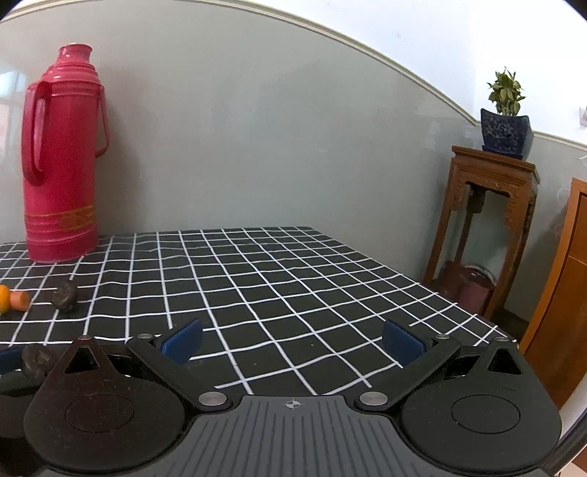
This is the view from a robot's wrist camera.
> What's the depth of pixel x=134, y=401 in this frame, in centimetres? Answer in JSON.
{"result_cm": 4.9}
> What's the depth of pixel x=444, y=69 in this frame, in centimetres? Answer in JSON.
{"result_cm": 81.8}
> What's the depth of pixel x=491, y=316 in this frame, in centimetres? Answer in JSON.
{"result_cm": 74.2}
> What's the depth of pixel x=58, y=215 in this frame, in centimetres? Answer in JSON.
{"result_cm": 30.6}
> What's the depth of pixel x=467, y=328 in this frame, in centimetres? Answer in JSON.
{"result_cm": 30.4}
